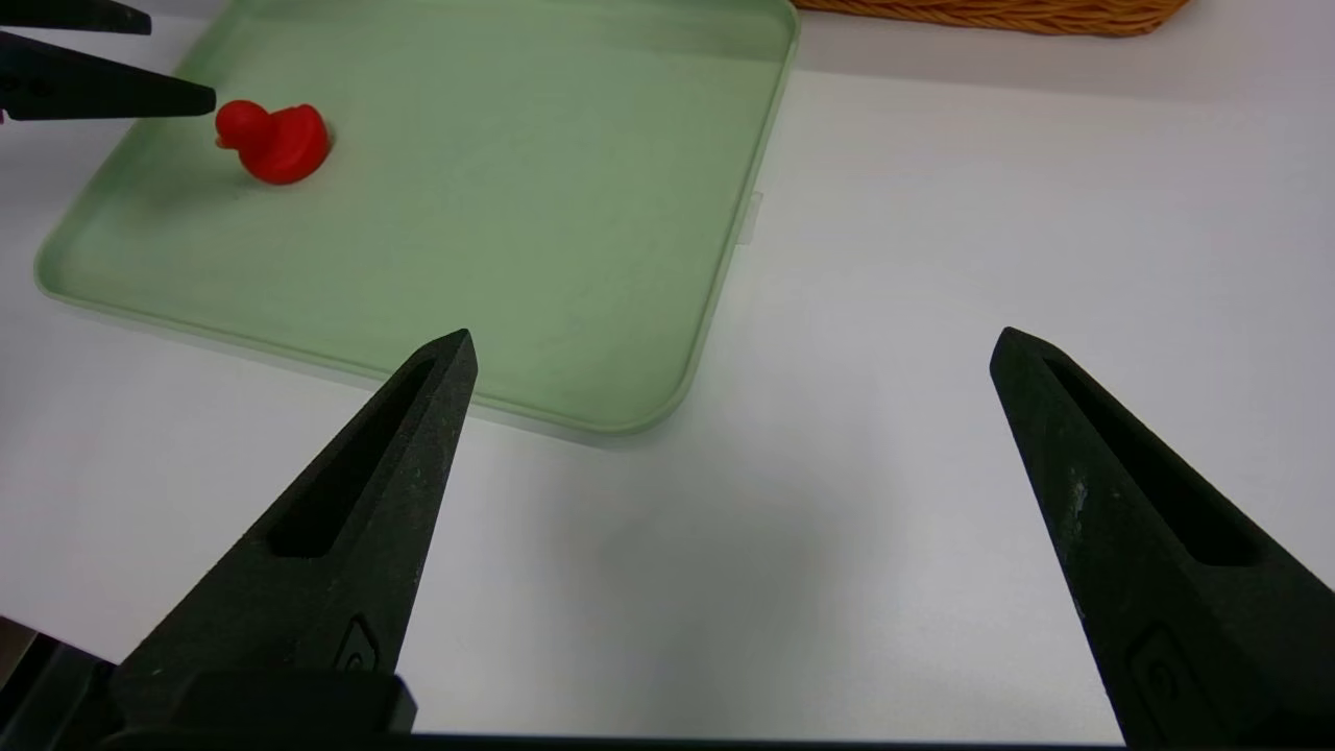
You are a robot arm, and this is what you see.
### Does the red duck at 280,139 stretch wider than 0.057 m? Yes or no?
No

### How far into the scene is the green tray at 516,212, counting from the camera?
0.342 m

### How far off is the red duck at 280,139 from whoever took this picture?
0.364 m

